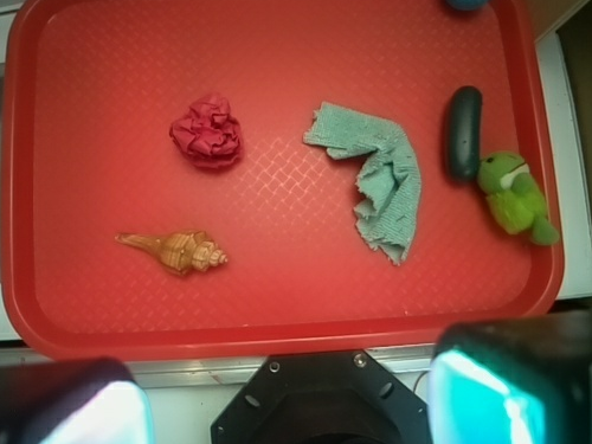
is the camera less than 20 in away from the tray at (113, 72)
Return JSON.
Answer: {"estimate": true}
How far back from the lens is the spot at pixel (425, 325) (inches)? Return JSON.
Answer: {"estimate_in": 10.8}
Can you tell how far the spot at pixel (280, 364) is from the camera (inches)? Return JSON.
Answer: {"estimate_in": 10.4}
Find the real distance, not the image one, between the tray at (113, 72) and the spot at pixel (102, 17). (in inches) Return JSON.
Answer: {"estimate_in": 1.9}
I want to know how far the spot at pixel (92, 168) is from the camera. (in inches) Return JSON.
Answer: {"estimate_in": 11.3}
